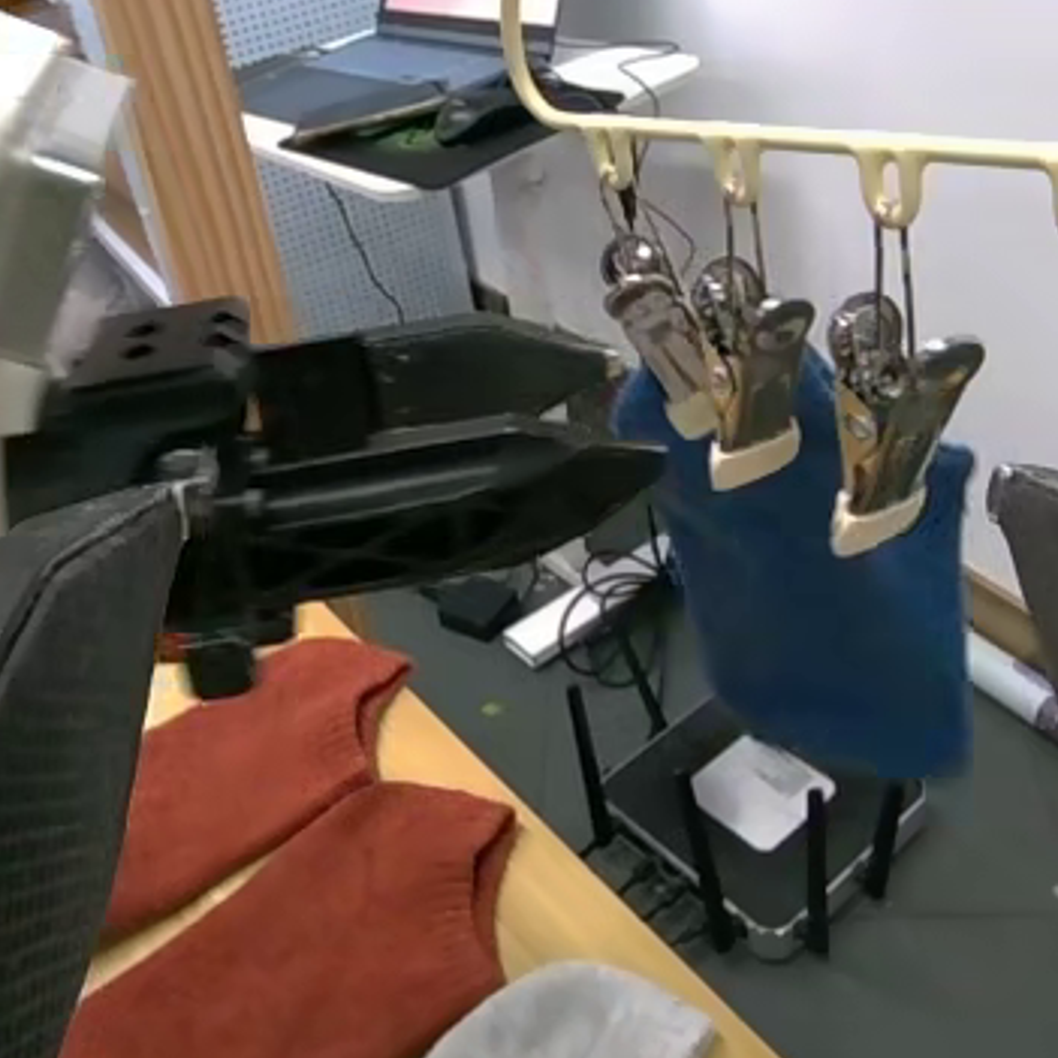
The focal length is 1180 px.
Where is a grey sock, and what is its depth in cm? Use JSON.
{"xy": [583, 1038], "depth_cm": 33.8}
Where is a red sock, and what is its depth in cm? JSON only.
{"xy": [354, 947], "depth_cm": 37.1}
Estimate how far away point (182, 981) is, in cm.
36.9
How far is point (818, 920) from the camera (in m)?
0.97
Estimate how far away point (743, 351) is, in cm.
24.2
